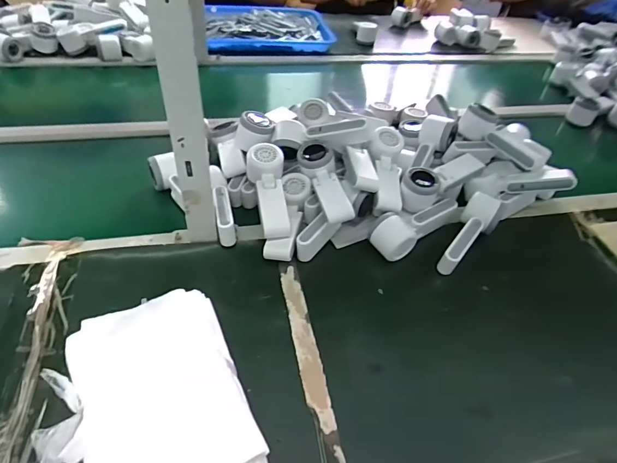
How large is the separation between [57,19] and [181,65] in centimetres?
96.4

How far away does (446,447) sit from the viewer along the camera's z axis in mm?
581

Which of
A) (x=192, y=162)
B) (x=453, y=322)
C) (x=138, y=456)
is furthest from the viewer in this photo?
(x=453, y=322)

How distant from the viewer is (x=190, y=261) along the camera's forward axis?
0.580 metres

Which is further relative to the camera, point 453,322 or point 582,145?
point 582,145

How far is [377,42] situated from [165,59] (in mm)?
1219

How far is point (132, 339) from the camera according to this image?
44.5cm

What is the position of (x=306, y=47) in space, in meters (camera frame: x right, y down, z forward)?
(-0.007, -0.530, 1.187)

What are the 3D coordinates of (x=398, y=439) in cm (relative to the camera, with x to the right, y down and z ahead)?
(14.1, 32.7, 64.6)

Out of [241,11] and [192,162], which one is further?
[241,11]

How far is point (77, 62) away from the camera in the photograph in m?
1.050

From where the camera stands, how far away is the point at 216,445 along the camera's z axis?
0.391 m

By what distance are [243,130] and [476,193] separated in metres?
0.401

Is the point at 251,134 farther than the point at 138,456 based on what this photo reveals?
Yes

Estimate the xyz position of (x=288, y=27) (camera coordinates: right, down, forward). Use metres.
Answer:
(-0.060, -0.613, 1.238)

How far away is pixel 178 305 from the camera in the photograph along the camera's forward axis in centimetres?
48.8

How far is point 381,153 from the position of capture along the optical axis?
2.256 ft

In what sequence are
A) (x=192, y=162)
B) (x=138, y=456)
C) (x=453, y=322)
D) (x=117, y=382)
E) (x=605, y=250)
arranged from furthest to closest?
(x=605, y=250), (x=453, y=322), (x=192, y=162), (x=117, y=382), (x=138, y=456)

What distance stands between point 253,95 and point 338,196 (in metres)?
0.702

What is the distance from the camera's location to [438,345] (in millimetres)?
595

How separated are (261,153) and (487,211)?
14.29 inches

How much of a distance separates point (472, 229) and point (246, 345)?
0.373 metres

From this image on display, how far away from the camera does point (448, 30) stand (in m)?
1.306
